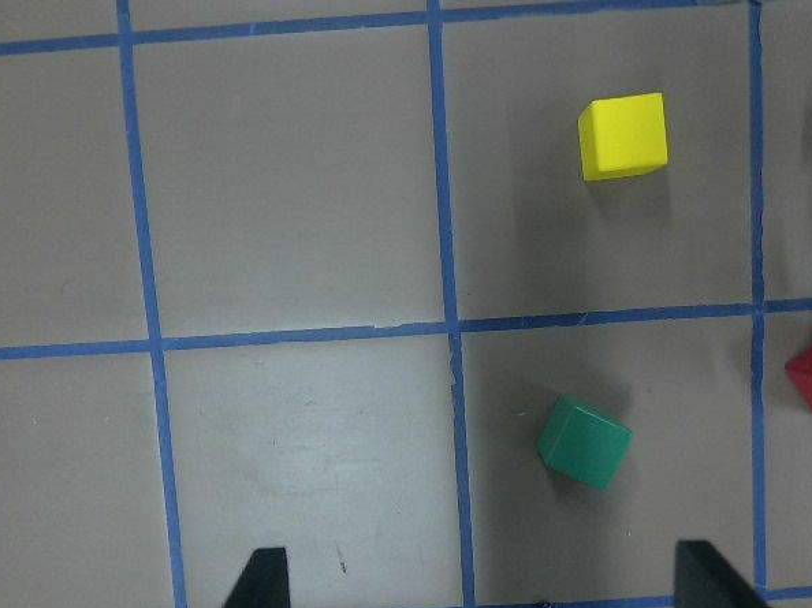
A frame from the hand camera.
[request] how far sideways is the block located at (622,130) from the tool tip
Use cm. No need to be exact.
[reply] From here, 12 centimeters to the right.
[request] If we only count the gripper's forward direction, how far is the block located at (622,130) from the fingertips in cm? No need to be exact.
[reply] 30 centimeters or so.
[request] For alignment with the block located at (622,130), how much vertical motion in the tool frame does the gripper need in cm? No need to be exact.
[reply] 16 centimeters up.
